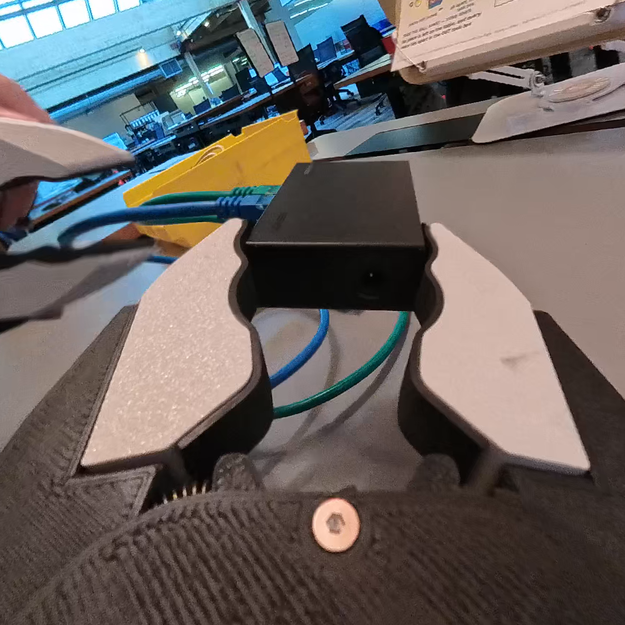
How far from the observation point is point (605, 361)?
0.17 metres

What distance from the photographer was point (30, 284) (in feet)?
0.52

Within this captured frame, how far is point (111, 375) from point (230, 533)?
0.04 m

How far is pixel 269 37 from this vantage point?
2709 mm

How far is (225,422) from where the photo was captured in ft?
0.24

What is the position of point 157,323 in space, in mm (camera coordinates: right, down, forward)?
(-33, 1, 89)

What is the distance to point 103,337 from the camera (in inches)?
3.42

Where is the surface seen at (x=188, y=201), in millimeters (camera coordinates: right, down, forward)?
(-57, -54, 183)

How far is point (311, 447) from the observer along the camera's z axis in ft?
0.71

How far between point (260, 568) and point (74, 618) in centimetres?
2.0

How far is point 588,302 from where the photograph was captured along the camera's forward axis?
20.1 centimetres

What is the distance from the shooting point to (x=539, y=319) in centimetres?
8.6

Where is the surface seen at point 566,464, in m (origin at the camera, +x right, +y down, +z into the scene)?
(0.040, 0.022, 0.063)

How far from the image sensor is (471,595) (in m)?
0.05
